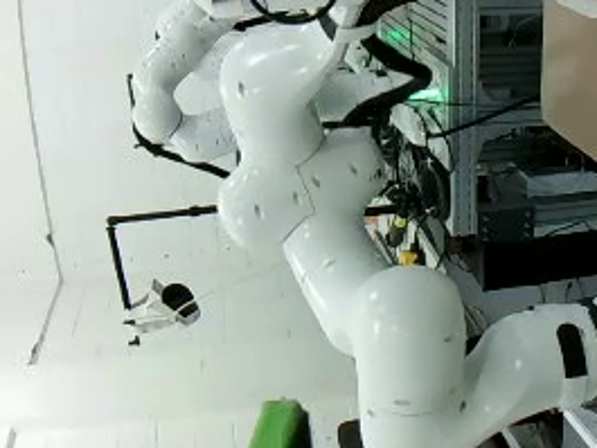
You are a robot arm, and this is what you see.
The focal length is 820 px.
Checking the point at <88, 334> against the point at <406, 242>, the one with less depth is the point at <406, 242>.
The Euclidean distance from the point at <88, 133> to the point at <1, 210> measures 0.71 metres.
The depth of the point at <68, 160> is 4.72 metres.
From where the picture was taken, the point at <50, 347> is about 4.29 metres away.
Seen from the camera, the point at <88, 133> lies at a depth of 4.70 metres.
